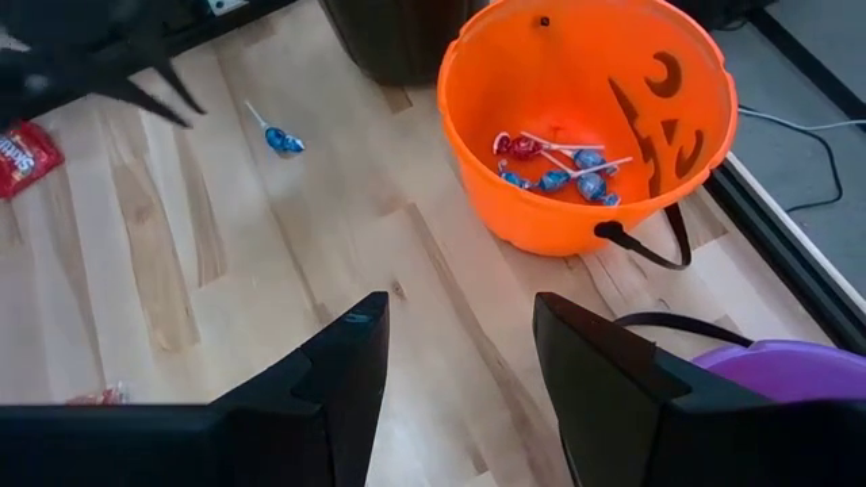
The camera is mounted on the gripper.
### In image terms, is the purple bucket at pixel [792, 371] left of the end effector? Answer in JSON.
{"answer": false}

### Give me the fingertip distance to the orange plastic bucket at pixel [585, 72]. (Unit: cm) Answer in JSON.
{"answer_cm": 31.6}

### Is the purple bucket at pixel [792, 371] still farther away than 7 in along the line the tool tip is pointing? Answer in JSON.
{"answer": false}

